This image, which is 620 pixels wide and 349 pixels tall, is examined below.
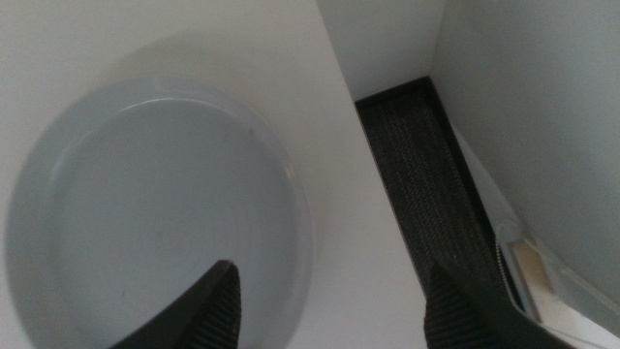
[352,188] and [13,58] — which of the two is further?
[13,58]

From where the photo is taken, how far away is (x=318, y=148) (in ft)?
0.836

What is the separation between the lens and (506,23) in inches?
17.29

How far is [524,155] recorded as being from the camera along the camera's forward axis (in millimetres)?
520

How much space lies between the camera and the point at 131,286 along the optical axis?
270mm

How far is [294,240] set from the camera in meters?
0.250

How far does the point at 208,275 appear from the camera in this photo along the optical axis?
4.07 inches

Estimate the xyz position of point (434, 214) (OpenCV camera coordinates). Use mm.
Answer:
(247, 82, 872)

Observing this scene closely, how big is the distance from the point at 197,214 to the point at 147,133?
60 mm

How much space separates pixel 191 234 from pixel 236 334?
15.9 centimetres

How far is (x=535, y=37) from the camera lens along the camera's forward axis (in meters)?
0.392

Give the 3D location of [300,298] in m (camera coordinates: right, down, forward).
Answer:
(-0.005, 0.069, 0.243)

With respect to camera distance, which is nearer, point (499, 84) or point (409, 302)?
point (409, 302)

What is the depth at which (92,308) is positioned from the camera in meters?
0.272

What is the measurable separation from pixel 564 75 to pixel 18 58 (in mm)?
411

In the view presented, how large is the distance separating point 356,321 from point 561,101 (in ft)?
0.917

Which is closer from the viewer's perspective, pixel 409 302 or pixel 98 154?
pixel 409 302

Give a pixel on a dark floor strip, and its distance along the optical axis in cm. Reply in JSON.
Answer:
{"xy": [426, 195], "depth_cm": 87.7}
